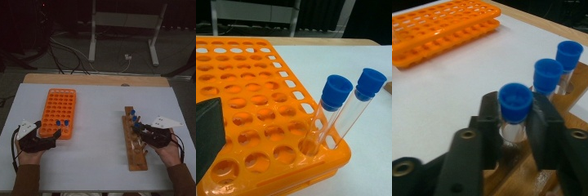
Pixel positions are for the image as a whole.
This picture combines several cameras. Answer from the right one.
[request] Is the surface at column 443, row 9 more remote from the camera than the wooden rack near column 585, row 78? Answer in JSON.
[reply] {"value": true}
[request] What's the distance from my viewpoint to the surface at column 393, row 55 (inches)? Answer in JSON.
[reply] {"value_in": 11.2}
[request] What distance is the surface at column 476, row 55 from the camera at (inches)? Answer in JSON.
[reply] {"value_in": 13.4}
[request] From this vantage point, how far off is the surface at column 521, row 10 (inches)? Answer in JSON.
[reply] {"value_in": 58.4}
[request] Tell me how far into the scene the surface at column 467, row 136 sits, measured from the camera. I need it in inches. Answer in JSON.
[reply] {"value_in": 2.8}
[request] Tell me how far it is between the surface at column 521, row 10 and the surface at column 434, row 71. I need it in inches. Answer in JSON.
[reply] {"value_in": 55.6}
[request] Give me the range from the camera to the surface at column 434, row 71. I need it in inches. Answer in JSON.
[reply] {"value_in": 12.1}
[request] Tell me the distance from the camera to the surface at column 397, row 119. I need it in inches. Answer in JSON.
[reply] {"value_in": 9.3}
